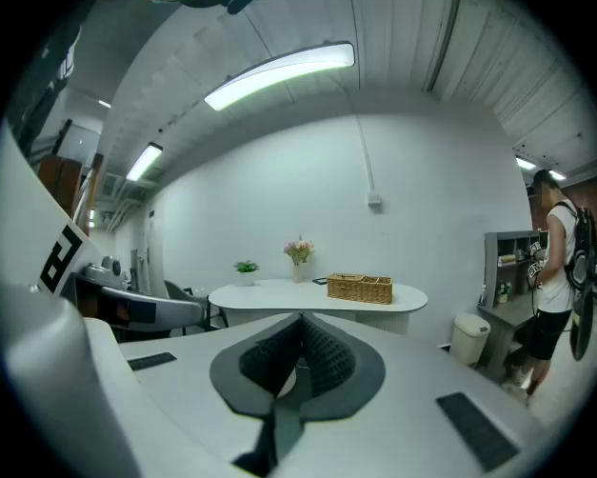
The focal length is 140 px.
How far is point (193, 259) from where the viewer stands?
1673 mm

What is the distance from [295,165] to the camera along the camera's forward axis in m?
1.254

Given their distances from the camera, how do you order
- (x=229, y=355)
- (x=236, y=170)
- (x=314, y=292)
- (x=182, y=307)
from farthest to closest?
(x=236, y=170) > (x=314, y=292) > (x=182, y=307) > (x=229, y=355)

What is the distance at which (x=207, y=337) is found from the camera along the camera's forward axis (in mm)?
65

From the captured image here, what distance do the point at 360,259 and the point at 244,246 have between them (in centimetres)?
107.5

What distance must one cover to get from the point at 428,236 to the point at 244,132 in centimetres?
222.1

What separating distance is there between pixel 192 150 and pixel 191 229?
1.392 metres

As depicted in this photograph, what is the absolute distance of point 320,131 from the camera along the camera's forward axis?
1.197 meters

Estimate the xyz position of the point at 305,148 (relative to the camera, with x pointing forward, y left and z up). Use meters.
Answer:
(1.236, -0.060, 0.861)

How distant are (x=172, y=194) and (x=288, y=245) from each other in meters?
2.458

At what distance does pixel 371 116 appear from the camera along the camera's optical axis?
1.046 m

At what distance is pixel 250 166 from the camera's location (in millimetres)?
1426

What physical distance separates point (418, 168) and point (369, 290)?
111.8 cm

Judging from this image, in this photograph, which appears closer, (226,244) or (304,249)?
(304,249)

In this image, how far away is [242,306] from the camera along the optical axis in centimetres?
62.9

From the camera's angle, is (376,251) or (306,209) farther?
(306,209)

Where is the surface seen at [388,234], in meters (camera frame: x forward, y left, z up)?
(0.988, -0.687, 0.034)

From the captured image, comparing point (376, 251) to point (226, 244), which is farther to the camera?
point (226, 244)

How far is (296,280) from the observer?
1045mm

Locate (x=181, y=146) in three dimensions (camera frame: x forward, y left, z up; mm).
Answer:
(1855, 2035, 1616)

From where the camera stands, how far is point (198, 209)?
1.685m

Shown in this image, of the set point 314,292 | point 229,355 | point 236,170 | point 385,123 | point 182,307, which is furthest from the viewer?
point 236,170

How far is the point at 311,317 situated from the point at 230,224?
1.565m
